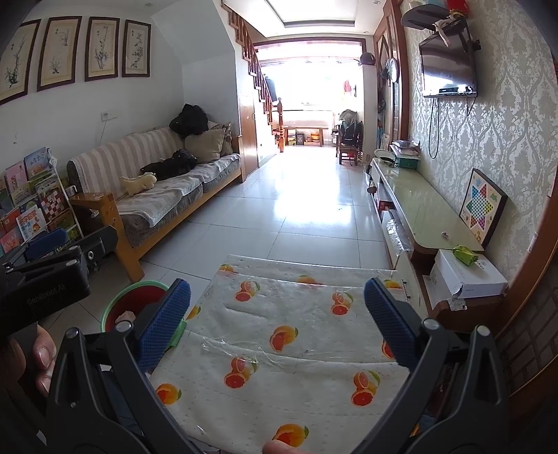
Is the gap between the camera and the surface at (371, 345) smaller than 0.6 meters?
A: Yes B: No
A
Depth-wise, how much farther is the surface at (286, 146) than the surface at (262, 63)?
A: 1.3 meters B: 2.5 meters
A
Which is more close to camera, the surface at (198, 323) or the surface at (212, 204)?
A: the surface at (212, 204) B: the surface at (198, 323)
B
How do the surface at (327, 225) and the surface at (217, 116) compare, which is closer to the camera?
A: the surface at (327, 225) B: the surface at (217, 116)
A
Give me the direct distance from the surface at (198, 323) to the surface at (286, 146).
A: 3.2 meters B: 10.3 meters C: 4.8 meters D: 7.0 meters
C
